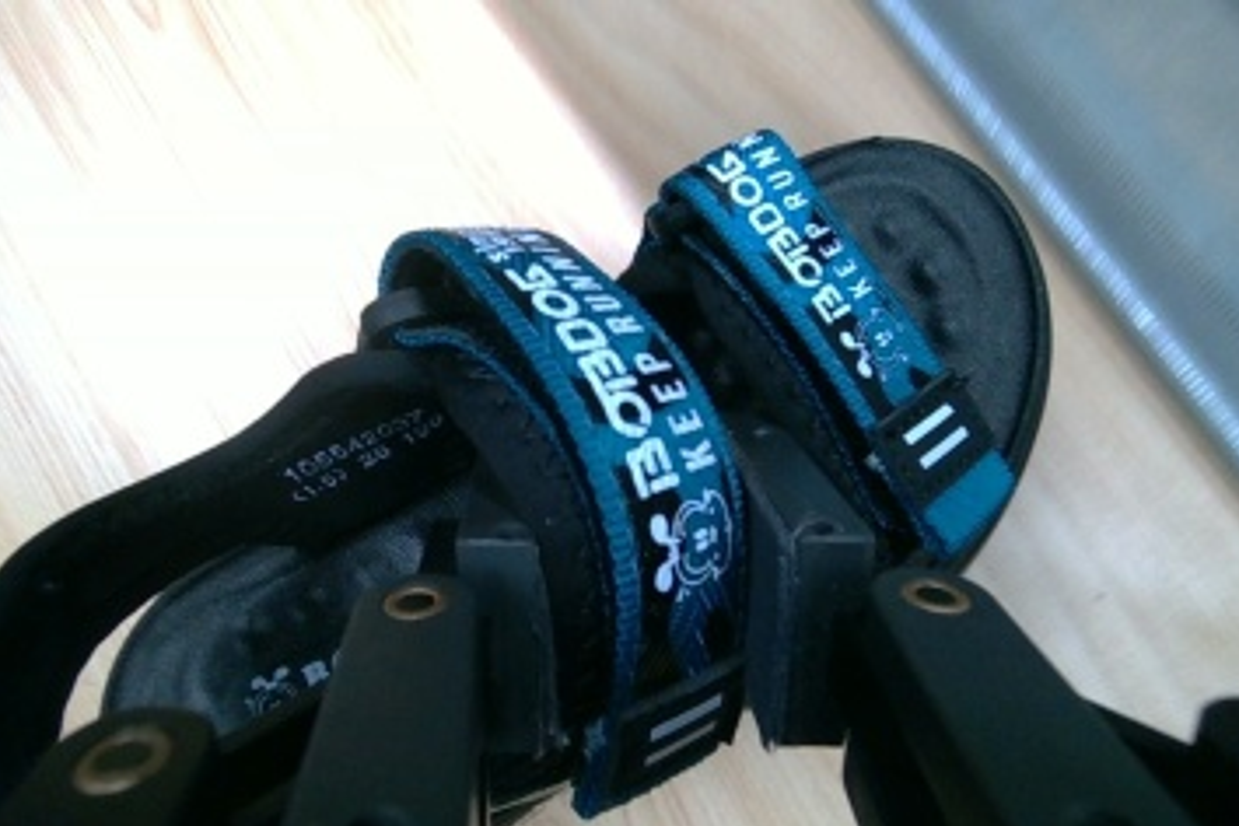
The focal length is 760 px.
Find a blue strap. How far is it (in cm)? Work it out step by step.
Pixel: (799, 271)
Endpoints: (714, 152), (985, 530)
Size in the image = sqrt((985 - 714)^2 + (530 - 152)^2) = 465 px
Real size ≈ 5.4 cm
Depth = focal length * real size / size in the image = 760 * 5.4 / 465 = 8.8 cm
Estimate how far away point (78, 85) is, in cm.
22.1
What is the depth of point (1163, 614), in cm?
19.2
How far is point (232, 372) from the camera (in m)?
0.209
